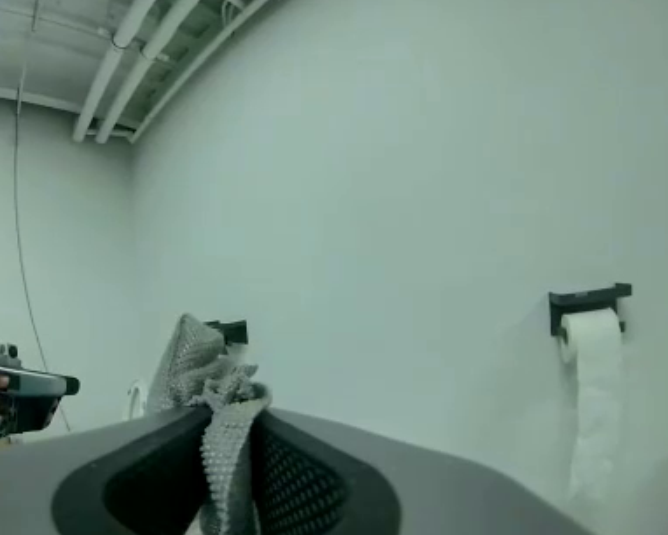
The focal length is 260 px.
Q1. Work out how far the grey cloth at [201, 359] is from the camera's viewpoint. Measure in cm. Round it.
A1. roughly 10 cm

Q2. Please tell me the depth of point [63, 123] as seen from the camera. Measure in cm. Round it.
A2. roughly 116 cm

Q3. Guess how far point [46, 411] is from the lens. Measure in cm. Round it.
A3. roughly 19 cm

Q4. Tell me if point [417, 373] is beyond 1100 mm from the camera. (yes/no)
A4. no

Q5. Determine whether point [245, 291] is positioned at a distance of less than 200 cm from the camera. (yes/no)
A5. yes

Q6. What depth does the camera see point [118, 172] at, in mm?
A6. roughly 1524 mm

